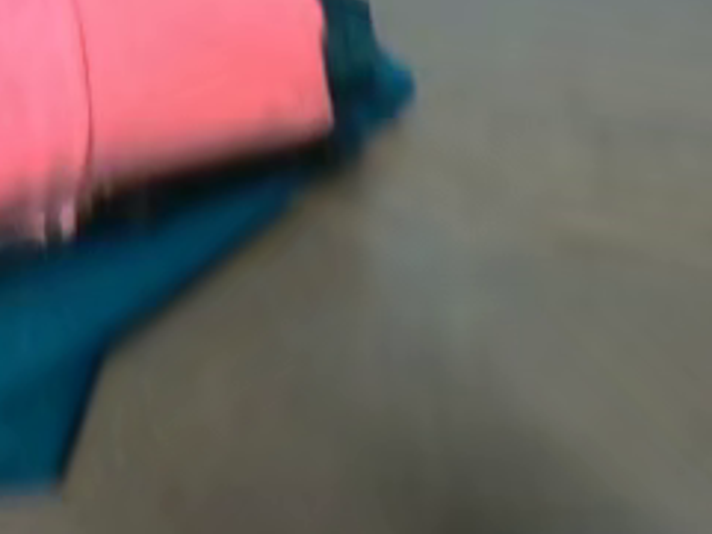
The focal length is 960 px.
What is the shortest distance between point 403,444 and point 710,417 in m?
0.11

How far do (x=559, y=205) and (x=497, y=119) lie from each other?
61 millimetres

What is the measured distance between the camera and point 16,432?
1.094ft

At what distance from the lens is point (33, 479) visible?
336 millimetres

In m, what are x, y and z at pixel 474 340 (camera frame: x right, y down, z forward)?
(0.046, 0.028, 0.369)

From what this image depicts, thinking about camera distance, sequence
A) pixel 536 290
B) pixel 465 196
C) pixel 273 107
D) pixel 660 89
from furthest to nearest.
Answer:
pixel 660 89
pixel 465 196
pixel 536 290
pixel 273 107

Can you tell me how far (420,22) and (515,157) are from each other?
0.363 feet

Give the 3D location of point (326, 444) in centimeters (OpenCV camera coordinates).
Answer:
(-0.9, 6.2, 34.2)

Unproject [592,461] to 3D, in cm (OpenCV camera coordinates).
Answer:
(8.4, 6.9, 33.2)

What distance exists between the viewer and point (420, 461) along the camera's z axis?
33.6 cm

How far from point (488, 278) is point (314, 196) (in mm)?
85

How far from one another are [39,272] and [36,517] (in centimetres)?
7.9

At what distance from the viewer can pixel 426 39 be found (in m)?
0.49

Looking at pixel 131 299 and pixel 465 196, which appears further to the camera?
pixel 465 196

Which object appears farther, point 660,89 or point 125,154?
point 660,89

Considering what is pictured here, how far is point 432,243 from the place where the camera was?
402 mm

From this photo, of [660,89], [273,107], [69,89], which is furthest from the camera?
[660,89]

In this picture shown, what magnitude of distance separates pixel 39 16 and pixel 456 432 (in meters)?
0.18

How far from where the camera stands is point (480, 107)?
0.46 metres

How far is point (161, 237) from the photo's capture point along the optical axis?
0.36 m

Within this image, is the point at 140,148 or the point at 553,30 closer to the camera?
the point at 140,148

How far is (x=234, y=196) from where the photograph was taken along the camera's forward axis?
382 millimetres

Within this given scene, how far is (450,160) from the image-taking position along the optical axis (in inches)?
17.08
